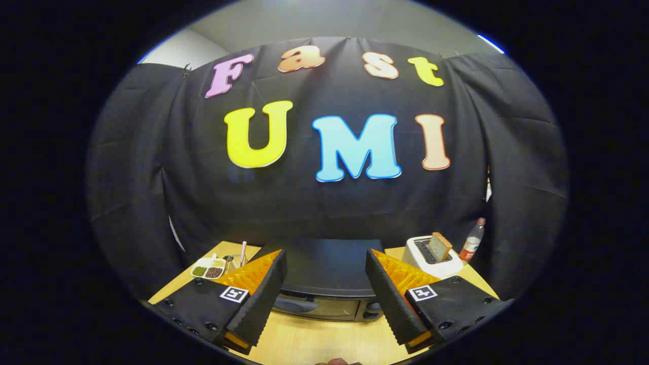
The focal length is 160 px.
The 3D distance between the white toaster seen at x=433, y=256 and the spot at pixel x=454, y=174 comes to 549 millimeters.
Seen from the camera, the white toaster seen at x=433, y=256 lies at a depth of 323 millimeters.
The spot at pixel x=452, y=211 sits 666 millimeters from the camera.
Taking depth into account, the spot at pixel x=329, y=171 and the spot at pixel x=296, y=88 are 431 millimeters apart.
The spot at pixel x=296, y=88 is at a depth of 559 millimeters.
